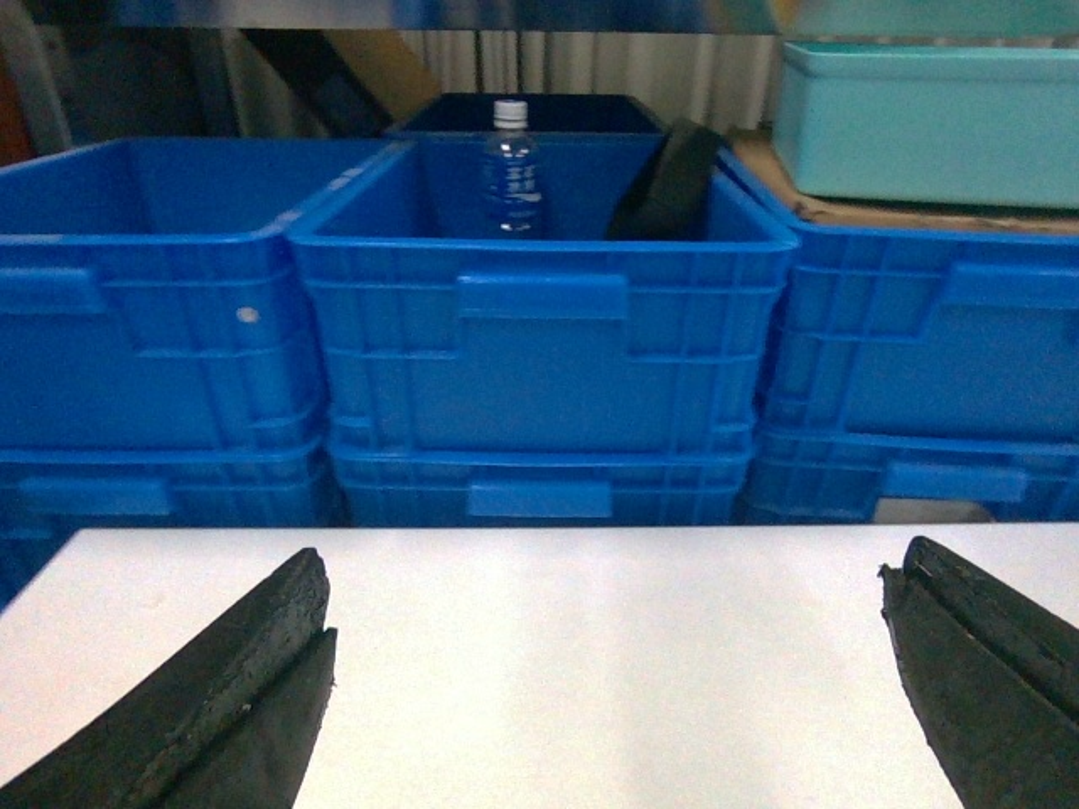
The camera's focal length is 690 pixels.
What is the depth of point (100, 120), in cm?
74.6
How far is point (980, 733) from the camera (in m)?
0.08
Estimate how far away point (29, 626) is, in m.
0.42
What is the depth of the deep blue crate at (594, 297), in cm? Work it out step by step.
Real size ≈ 29.2 cm
Endpoints: (309, 289), (772, 302)
Apparent size = √((772 - 309)² + (302 - 289)²) = 463 px
Distance from the camera = focal length × real size / apparent size = 690 × 29.2 / 463 = 43.5 cm
